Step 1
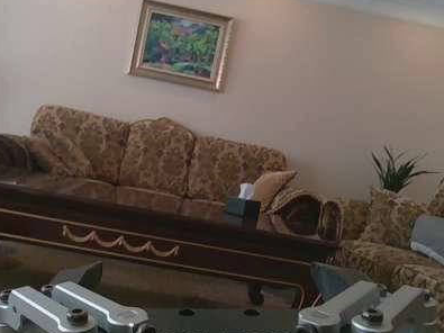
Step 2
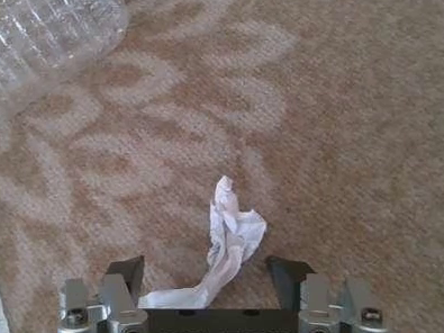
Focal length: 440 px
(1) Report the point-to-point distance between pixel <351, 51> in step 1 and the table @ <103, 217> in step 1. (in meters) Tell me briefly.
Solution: About 3.04m, straight-line.
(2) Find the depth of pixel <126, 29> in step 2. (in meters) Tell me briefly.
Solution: The depth is 0.28m.
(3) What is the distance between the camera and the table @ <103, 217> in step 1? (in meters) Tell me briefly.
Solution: It's 1.66m away.
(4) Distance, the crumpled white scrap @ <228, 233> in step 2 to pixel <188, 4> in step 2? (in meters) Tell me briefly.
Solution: Straight line: 0.16m.
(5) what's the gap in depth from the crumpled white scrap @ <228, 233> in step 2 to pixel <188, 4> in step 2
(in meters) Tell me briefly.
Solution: By about 0.07m.
